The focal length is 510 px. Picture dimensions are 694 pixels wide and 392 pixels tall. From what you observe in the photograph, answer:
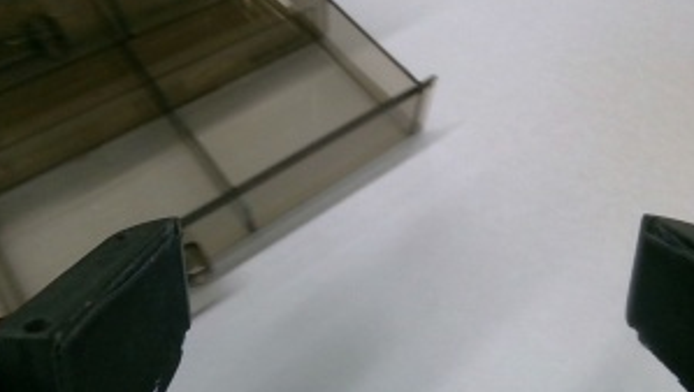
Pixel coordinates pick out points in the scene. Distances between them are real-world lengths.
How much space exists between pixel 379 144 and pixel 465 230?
4.4 cm

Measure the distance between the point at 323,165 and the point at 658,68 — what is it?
0.546ft

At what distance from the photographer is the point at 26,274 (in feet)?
0.539

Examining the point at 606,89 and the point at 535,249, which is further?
the point at 606,89

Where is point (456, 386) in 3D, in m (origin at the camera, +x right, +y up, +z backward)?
(0.033, -0.058, -0.150)

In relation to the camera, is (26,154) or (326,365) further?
(26,154)

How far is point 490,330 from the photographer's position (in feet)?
0.523

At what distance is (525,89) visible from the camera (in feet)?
0.713

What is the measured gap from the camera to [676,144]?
203 mm

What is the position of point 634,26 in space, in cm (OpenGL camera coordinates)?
(13.9, 8.2, -24.2)

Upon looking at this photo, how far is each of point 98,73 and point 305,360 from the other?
0.117 meters

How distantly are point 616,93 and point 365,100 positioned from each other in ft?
0.360

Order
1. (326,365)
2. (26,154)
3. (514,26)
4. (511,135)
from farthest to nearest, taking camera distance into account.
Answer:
(514,26) → (511,135) → (26,154) → (326,365)

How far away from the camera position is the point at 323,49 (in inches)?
8.72

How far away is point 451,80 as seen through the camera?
219mm

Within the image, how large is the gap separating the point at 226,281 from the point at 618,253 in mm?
136

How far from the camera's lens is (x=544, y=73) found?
0.731 feet

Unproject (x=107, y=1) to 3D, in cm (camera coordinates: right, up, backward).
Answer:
(-7.3, 6.0, -15.6)

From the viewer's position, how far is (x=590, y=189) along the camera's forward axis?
190 millimetres

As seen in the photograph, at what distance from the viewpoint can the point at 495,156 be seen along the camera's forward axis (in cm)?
19.7

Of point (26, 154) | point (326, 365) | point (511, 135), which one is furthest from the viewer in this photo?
point (511, 135)

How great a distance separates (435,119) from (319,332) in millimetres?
99

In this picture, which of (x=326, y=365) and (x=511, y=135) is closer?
(x=326, y=365)
